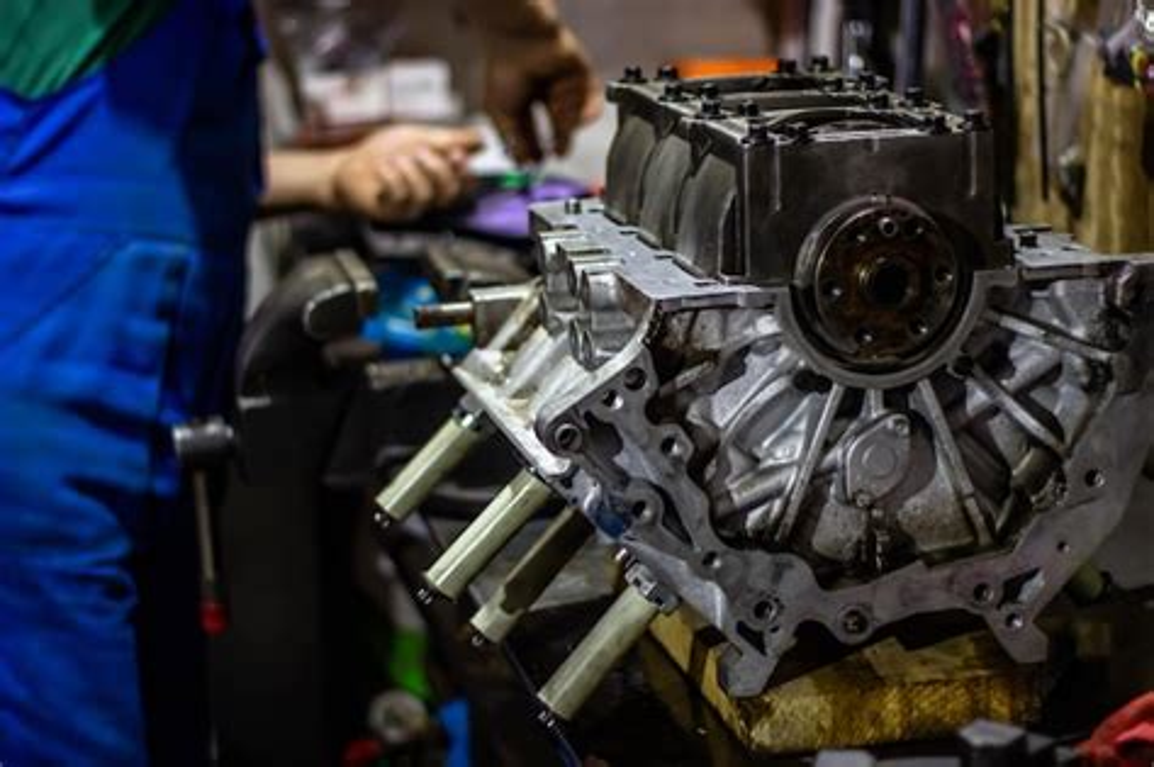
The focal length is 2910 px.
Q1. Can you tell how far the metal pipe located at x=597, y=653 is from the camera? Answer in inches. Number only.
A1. 88.0

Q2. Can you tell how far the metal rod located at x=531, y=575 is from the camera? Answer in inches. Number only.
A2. 92.5

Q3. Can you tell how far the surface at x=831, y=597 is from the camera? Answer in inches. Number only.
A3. 87.3

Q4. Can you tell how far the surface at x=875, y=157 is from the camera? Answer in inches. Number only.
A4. 85.8

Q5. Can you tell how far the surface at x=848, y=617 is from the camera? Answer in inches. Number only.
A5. 87.5

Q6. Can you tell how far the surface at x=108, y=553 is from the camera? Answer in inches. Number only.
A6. 109.7

